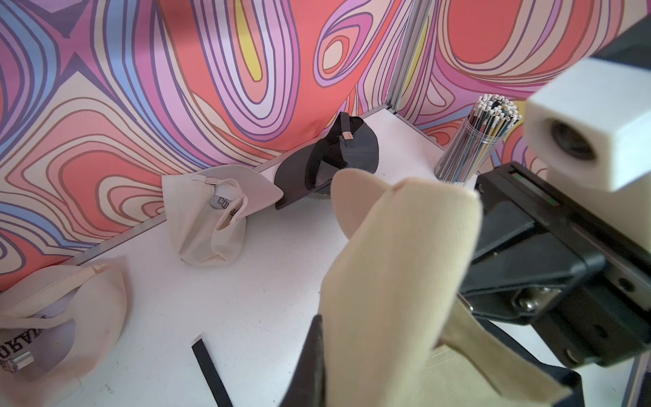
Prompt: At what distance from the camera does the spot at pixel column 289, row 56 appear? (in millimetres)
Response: 463mm

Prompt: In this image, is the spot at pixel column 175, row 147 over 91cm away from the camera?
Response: no

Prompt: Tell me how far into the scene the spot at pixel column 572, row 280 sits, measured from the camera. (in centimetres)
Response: 10.7cm

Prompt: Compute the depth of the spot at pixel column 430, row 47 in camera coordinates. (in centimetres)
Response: 62.4cm

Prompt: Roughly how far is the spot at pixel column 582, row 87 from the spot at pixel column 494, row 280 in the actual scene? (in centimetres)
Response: 8.6cm

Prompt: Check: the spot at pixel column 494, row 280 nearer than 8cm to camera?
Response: no

